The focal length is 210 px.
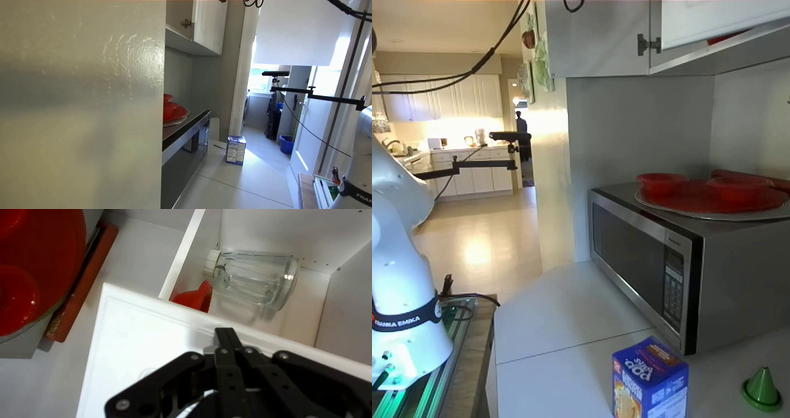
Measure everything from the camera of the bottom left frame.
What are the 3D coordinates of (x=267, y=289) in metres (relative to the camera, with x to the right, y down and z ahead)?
(0.194, -0.061, 0.516)

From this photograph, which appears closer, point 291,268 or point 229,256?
point 291,268

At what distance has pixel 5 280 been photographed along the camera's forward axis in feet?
1.45

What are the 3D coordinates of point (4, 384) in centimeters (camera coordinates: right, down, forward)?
(-58.2, 22.3, 68.0)

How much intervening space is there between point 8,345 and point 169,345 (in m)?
0.57

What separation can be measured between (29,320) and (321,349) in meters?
0.71

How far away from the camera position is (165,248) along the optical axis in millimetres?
759

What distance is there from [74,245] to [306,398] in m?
0.69

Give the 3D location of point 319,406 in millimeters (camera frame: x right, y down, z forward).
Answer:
(47, 33, 76)

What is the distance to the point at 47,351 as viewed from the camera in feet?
2.28

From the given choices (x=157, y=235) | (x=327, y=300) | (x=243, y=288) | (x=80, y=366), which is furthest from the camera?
(x=157, y=235)

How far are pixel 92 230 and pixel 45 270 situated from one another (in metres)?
0.23

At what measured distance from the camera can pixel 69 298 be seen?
0.68 m

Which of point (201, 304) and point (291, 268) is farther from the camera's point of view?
point (291, 268)

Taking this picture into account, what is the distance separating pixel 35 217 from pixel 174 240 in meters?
0.42

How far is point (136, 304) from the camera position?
0.635 ft

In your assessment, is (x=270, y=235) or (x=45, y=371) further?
(x=45, y=371)

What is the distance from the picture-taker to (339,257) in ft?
1.83

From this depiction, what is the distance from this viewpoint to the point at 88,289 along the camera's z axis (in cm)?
73.0

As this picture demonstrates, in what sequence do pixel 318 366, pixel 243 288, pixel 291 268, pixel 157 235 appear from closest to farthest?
1. pixel 318 366
2. pixel 291 268
3. pixel 243 288
4. pixel 157 235

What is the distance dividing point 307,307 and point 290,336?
0.10 m

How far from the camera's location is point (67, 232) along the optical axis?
22.67 inches

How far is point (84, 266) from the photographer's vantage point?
2.332ft
